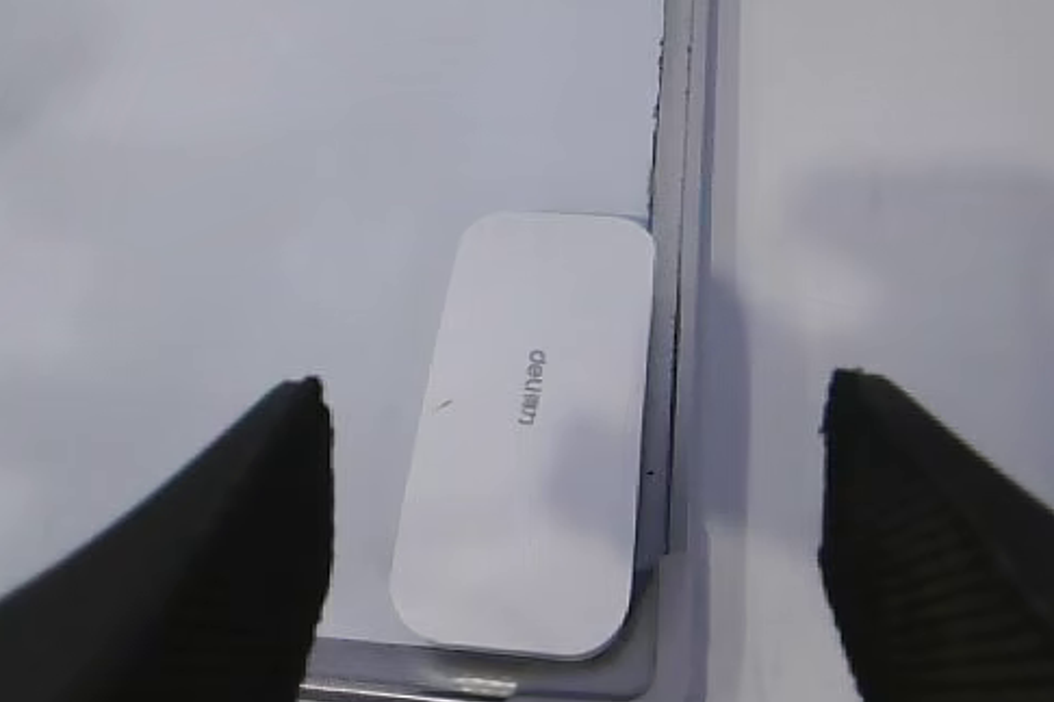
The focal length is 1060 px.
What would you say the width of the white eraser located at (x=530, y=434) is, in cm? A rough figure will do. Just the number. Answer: 6
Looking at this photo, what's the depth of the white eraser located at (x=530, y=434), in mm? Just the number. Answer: 292
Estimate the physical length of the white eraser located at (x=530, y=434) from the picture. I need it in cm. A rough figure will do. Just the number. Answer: 13
